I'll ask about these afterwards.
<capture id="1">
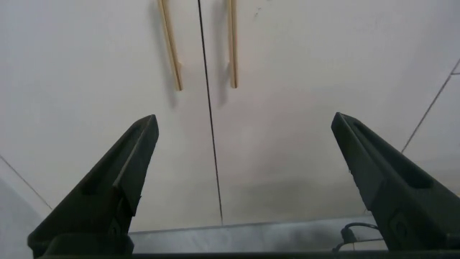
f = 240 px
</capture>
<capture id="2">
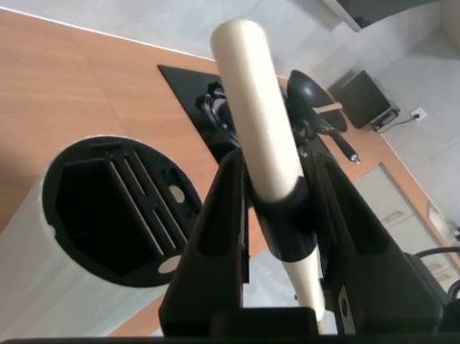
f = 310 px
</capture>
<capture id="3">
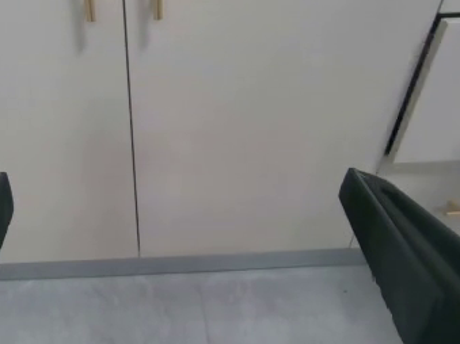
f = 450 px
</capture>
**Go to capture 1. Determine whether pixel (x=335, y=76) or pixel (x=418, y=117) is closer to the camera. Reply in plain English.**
Looks like pixel (x=335, y=76).

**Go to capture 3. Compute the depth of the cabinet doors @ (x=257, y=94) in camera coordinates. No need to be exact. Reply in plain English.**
Approximately 69 cm.

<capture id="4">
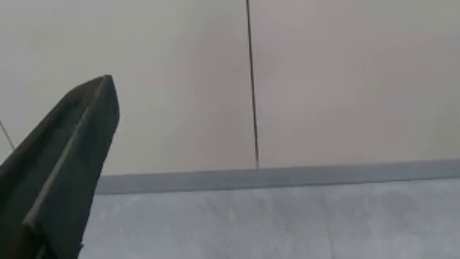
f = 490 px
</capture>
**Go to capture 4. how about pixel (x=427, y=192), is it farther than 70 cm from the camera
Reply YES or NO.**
YES

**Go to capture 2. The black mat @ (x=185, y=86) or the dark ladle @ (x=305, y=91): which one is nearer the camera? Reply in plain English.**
the black mat

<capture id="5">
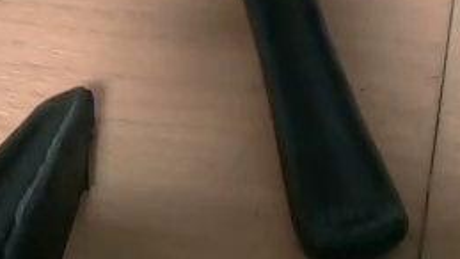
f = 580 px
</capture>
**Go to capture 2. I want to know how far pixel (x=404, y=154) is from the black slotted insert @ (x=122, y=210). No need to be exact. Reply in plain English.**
Just about 217 cm.

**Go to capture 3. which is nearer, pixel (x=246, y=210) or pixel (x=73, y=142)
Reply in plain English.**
Pixel (x=73, y=142) is in front.

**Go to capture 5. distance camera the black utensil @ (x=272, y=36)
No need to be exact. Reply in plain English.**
About 14 cm from the camera.

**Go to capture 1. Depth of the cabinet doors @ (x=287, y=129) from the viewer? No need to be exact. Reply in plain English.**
I'd estimate 44 cm.

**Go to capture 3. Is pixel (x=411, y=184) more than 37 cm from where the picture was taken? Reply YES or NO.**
YES

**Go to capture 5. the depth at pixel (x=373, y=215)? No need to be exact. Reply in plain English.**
About 12 cm from the camera.

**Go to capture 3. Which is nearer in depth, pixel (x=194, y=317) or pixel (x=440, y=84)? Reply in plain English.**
Closer: pixel (x=440, y=84)

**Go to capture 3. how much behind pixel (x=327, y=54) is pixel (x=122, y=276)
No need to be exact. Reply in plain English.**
Around 28 cm deeper.

